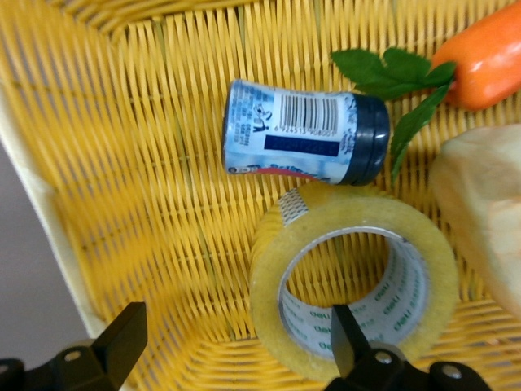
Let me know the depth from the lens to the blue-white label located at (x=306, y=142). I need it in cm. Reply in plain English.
The distance from the camera to the blue-white label located at (x=306, y=142) is 14.8 cm.

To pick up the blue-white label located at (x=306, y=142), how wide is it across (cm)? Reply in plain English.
To fit around the blue-white label located at (x=306, y=142), the fingers should spread 3.9 cm.

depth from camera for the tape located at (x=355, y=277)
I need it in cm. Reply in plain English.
In camera coordinates, the tape located at (x=355, y=277) has a depth of 21.5 cm.

